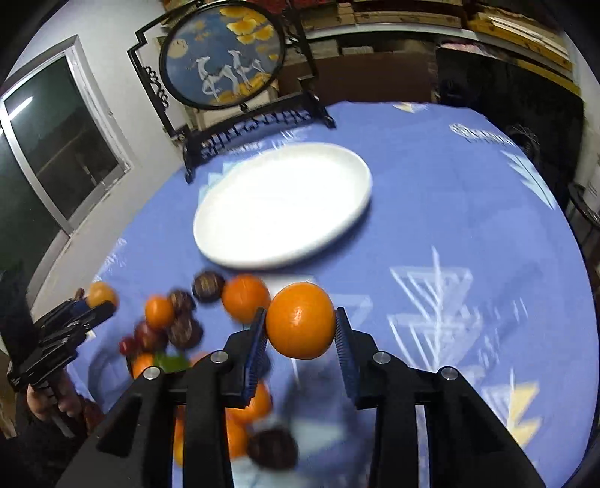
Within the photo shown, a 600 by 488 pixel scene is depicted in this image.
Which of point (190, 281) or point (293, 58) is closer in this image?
point (190, 281)

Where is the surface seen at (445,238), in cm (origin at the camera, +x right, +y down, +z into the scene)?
(16.4, -1.9, 22.6)

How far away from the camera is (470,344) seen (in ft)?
0.493

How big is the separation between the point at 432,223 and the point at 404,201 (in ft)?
0.175

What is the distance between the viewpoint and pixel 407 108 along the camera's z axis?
0.496m

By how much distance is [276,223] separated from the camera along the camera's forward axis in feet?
1.009

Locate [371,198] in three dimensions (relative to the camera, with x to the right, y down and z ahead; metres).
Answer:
(0.096, -0.079, 0.300)

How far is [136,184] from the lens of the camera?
1118 millimetres

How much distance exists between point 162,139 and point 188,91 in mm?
1080

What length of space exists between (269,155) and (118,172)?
1309 millimetres

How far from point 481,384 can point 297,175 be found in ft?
1.220

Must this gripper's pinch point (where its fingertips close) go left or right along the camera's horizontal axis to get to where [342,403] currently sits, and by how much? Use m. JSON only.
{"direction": "right", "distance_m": 0.032}

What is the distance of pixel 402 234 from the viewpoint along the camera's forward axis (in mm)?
249

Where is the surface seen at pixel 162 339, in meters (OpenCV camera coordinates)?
(-0.162, 0.098, 0.220)

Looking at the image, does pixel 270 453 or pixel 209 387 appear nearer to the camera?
pixel 209 387

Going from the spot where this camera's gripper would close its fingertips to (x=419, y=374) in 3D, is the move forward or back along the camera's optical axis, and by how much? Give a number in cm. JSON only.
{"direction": "back", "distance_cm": 6.0}

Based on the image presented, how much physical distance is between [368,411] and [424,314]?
3.90 inches

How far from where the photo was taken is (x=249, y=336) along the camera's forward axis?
0.306ft

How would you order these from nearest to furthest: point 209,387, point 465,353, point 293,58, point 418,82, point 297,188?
point 209,387, point 465,353, point 297,188, point 418,82, point 293,58

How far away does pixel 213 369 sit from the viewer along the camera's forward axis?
0.228 ft

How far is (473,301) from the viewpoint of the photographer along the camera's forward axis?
0.569 ft

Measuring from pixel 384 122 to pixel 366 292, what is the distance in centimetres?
44.4

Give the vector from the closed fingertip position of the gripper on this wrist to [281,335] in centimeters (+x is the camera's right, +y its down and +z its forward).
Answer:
(-1.1, 0.1, -2.4)

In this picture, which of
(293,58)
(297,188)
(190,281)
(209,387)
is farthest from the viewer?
(293,58)

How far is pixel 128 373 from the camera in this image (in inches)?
8.26

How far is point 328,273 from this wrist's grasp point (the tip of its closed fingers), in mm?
119

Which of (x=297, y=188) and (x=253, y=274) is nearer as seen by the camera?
(x=253, y=274)
